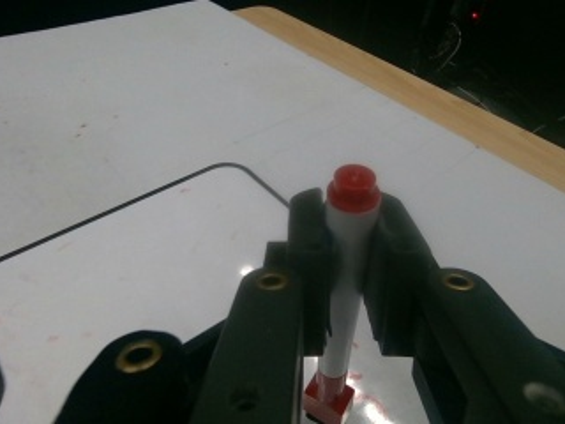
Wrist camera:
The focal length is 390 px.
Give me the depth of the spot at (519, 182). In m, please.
0.271 m
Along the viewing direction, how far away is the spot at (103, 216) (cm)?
23.1 cm
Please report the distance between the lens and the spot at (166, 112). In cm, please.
31.4 cm
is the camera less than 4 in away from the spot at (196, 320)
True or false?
false
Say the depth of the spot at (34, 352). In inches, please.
6.7 in
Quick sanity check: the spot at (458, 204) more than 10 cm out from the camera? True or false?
true
